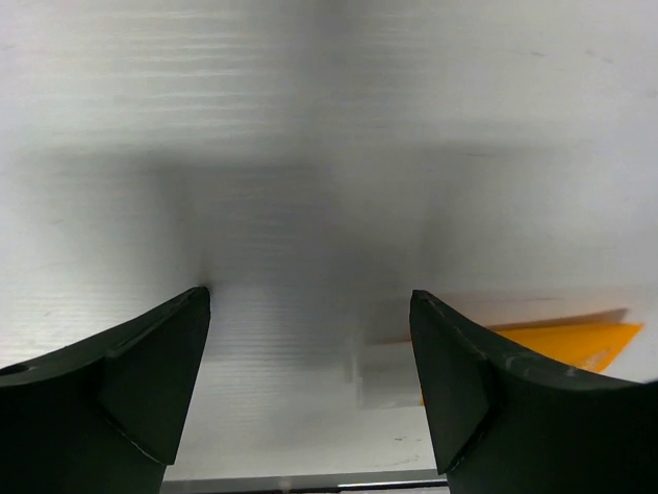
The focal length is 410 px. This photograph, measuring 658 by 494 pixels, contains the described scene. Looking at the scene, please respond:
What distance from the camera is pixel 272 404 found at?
0.20 metres

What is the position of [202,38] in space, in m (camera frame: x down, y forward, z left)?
(-0.049, 0.095, 0.030)

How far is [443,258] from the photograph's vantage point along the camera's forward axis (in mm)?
144

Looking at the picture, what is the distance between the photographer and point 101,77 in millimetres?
99

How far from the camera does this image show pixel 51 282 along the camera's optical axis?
0.14 m

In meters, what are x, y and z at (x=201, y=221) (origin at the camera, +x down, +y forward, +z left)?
(-0.008, 0.128, 0.040)

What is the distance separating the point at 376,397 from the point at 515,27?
163 millimetres

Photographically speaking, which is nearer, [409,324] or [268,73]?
[268,73]

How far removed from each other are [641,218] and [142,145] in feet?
0.52

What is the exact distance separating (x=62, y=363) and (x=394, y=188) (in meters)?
0.10

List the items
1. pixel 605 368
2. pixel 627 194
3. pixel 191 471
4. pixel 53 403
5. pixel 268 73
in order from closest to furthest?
pixel 53 403, pixel 268 73, pixel 627 194, pixel 605 368, pixel 191 471

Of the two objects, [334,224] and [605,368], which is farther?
[605,368]

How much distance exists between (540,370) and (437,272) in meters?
0.07

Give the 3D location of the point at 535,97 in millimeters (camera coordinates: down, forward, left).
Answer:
(-40, 109, -55)

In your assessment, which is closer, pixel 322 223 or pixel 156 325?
pixel 156 325

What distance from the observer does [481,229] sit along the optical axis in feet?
0.45

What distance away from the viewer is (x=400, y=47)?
0.326ft

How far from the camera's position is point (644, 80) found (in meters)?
0.11

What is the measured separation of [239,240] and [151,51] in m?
0.06

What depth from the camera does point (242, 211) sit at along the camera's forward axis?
126 millimetres

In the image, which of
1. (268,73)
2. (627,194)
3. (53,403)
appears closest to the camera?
(53,403)

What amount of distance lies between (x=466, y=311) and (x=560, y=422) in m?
0.11

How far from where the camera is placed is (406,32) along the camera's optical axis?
9.7cm
